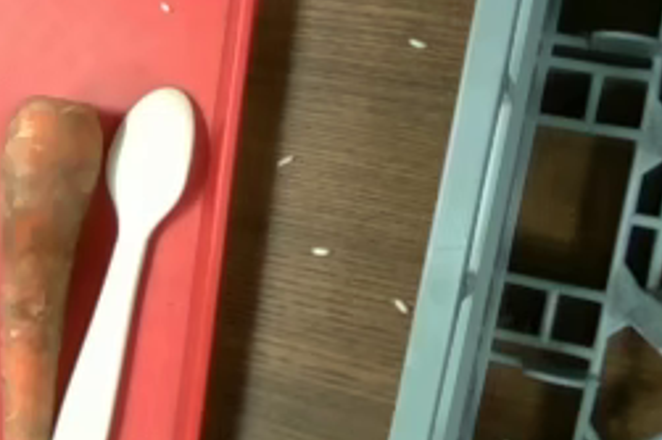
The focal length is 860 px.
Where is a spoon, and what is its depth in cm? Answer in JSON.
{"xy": [149, 159], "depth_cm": 32.3}
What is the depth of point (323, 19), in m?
0.312
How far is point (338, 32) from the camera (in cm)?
31.0
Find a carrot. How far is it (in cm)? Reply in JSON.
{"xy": [51, 156], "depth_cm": 30.4}
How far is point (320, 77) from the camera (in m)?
0.312
